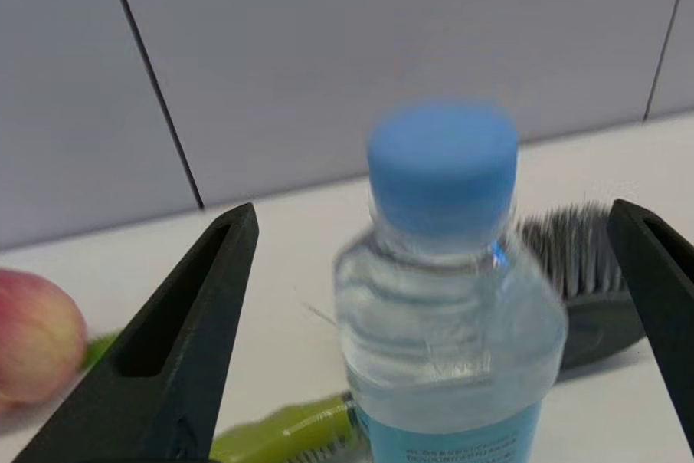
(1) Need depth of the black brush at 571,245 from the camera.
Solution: approx. 26 cm
